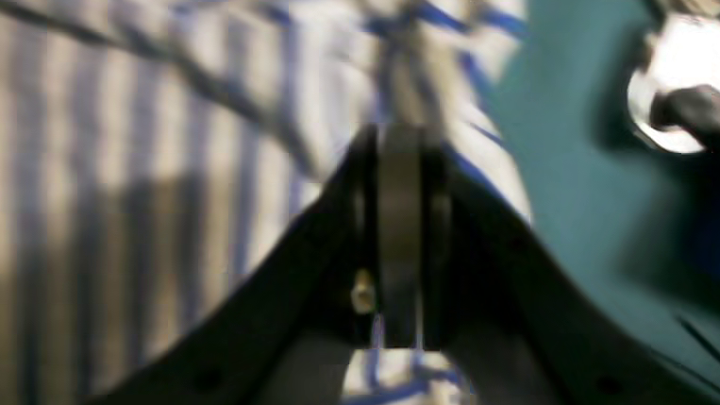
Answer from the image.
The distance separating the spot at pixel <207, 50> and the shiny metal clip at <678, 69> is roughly 0.16 meters.
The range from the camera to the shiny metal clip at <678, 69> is 0.16 meters.
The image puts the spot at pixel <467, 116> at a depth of 0.18 meters.
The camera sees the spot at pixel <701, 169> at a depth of 0.19 meters.
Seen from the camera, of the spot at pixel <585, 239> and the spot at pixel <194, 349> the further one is the spot at pixel <585, 239>.
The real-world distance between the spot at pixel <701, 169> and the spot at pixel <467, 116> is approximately 0.10 meters.
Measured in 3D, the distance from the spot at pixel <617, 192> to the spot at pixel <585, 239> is 0.02 meters.
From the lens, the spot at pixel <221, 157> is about 0.19 meters away.
